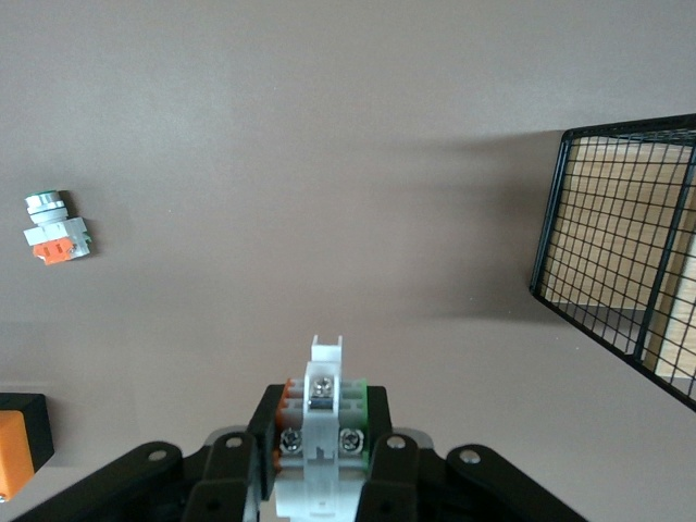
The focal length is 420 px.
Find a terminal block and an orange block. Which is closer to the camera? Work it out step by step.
Terminal block: at (59, 238), depth ≈ 37.0 cm
Orange block: at (20, 475), depth ≈ 41.0 cm
Compare the depths: 37.0 < 41.0
Answer: terminal block
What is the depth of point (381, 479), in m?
0.095
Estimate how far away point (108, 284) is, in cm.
41.0
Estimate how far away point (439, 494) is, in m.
0.106
